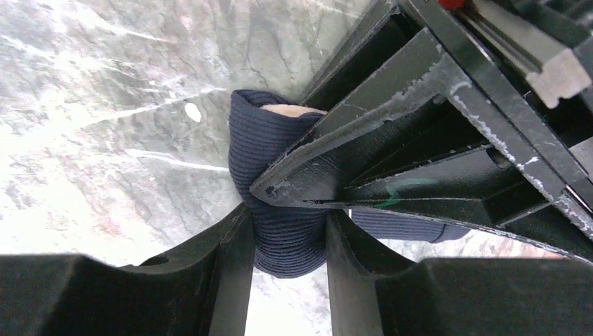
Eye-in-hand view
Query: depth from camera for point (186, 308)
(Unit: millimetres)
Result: About 57 mm from the camera.
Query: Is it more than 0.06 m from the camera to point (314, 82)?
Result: yes
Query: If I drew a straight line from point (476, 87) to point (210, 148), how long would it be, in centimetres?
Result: Just about 10.7 cm.
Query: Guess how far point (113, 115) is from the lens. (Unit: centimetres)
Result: I'd estimate 11.9 cm.
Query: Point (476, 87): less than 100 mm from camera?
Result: yes
